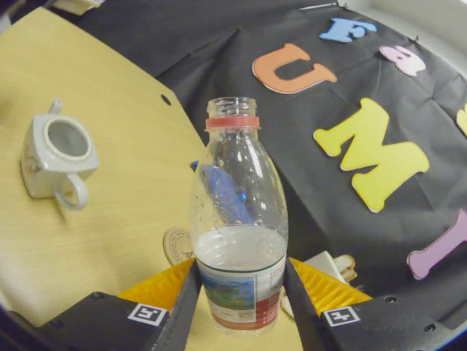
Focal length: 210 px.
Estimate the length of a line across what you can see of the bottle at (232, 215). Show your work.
Real span ≈ 5.4 cm
Endpoints: (190, 215), (286, 215)
Span in pixels = 286 - 190 = 96 px
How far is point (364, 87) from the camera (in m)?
0.709
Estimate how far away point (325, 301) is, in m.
0.077
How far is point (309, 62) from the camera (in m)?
0.811
